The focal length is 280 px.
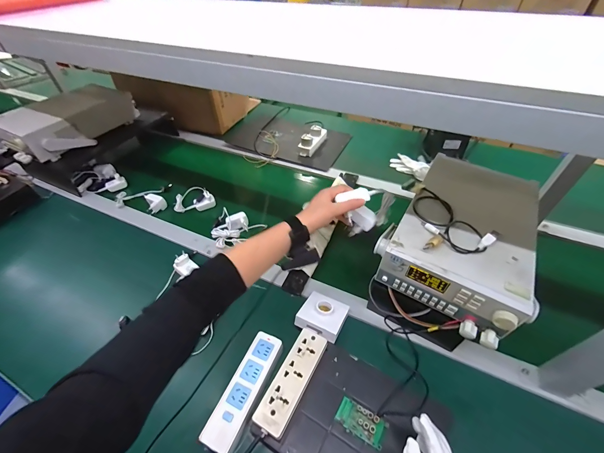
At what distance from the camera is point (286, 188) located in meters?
1.402

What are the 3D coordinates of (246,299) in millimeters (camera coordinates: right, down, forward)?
(-124, 164, 614)

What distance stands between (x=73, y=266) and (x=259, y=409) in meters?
0.779

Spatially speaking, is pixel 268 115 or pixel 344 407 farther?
pixel 268 115

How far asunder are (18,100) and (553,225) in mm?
2447

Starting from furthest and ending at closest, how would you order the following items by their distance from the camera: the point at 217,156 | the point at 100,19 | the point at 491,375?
the point at 217,156 → the point at 100,19 → the point at 491,375

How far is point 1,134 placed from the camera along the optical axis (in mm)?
820

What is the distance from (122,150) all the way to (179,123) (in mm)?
291

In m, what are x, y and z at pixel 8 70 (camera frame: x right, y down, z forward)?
(-1.991, -1.062, 1.873)

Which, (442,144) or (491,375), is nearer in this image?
(491,375)

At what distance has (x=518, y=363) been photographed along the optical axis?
0.520 meters

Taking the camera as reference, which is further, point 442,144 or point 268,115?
point 268,115

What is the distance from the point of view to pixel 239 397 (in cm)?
47.0

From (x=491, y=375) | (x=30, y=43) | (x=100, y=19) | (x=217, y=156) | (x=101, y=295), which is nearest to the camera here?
(x=491, y=375)

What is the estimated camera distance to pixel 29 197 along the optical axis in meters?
0.839

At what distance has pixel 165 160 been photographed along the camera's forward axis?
45.00 inches

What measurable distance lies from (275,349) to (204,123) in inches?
37.59

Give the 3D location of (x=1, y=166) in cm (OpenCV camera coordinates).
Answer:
(-109.0, -22.0, 100.2)

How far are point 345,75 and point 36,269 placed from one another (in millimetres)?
989

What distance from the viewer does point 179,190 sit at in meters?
0.892

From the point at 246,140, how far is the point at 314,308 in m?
0.845

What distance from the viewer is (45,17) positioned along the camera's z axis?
672 millimetres

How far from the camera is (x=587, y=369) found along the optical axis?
432 millimetres
